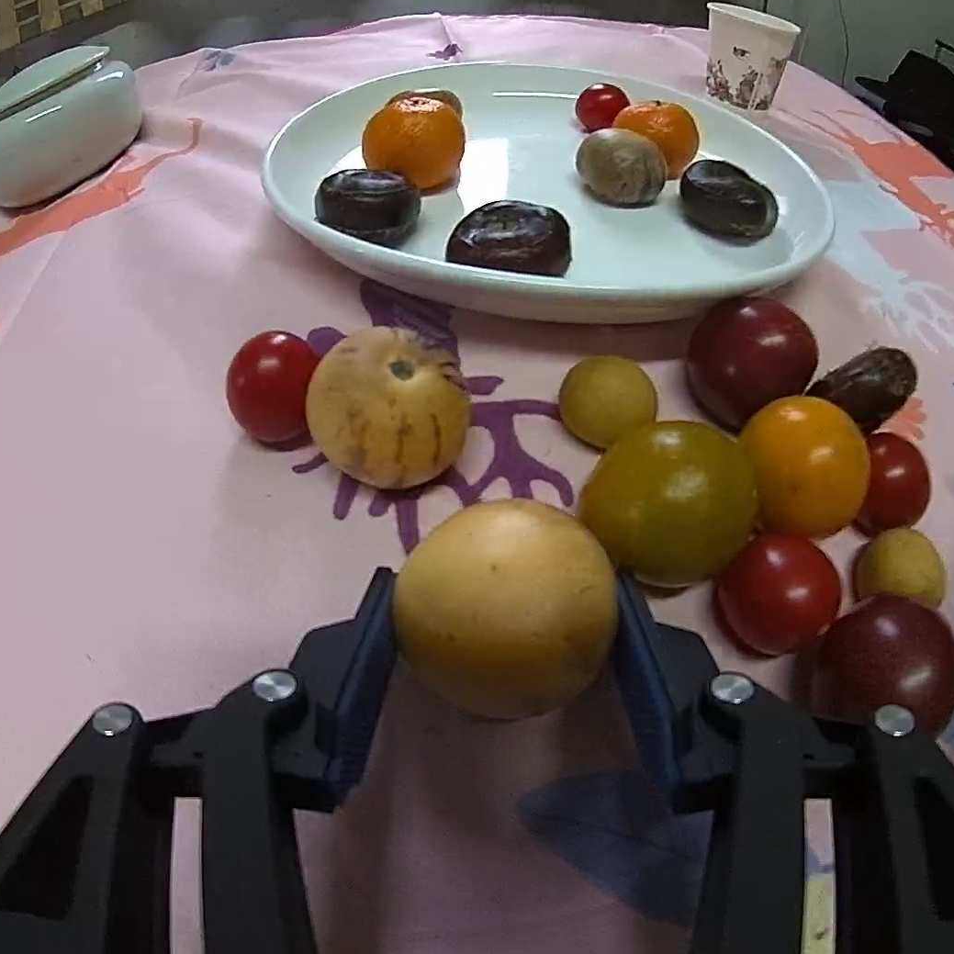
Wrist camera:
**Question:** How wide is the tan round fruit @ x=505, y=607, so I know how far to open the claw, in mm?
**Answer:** 43

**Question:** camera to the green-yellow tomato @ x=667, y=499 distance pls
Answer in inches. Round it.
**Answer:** 5

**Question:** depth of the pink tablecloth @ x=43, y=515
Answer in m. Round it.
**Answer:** 0.13

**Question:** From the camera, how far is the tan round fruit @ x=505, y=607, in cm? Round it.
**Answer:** 10

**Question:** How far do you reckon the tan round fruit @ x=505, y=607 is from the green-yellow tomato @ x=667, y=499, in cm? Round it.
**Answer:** 4

